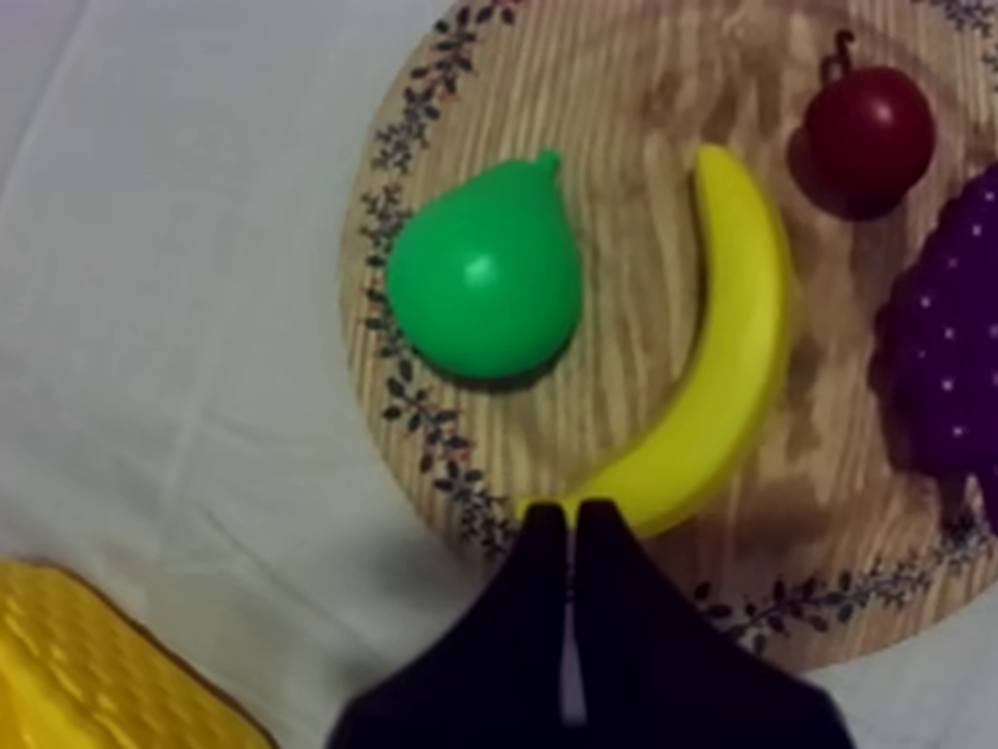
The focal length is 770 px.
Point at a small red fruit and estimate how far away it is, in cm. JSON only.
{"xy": [871, 132], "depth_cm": 24.3}
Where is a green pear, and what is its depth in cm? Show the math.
Position in the image: (483, 279)
Endpoints: (463, 184), (505, 378)
Span in the image = √((505 - 463)² + (378 - 184)²) = 198 px
Physical span ≈ 6.9 cm
Distance = focal length · physical span / span in the image = 770 · 6.9 / 198 = 26.8 cm
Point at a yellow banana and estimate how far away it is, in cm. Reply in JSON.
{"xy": [716, 359], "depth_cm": 26.0}
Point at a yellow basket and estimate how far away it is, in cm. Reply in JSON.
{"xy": [26, 656], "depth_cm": 22.9}
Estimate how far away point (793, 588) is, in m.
0.276
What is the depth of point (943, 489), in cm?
26.9
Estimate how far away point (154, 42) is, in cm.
35.5
